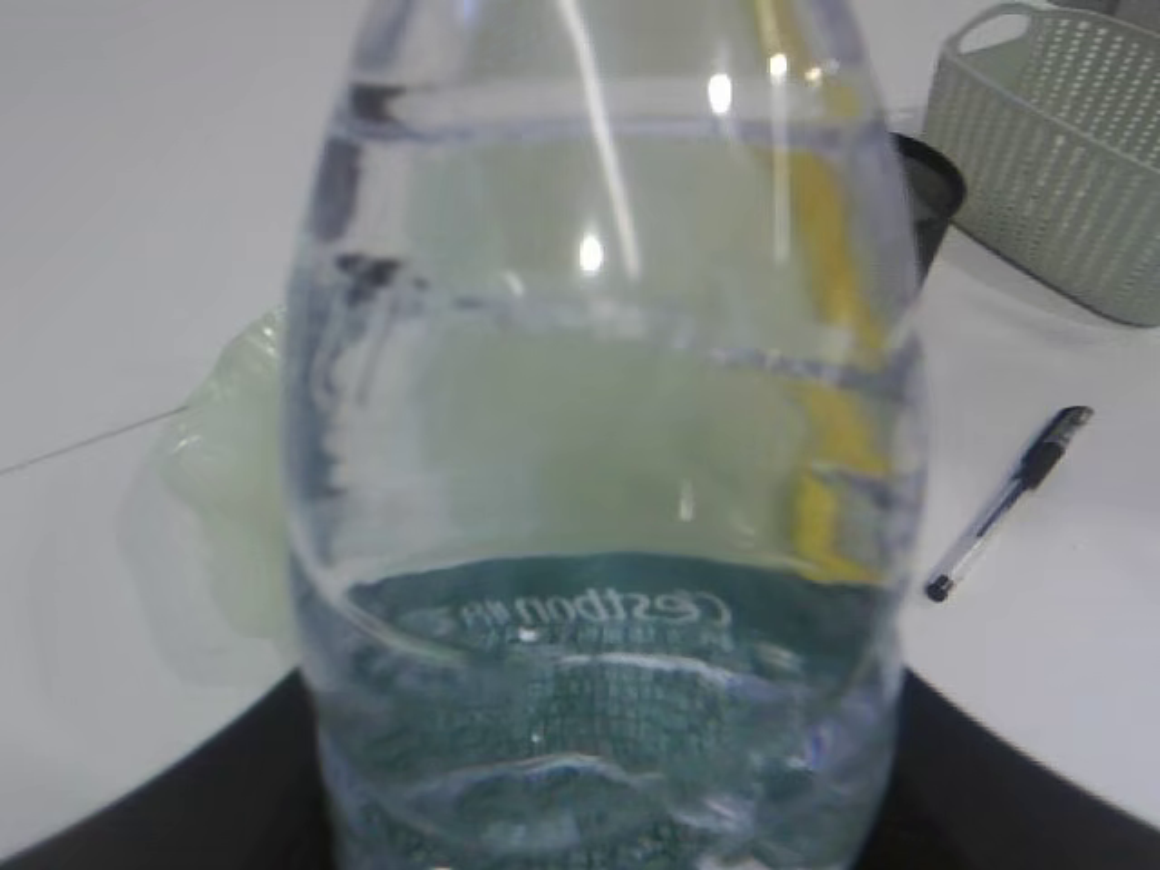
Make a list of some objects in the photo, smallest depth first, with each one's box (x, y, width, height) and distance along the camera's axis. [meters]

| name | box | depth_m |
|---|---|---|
| black pen | [926, 406, 169, 198] | 0.418 |
| gray plastic basket | [924, 4, 236, 322] | 0.467 |

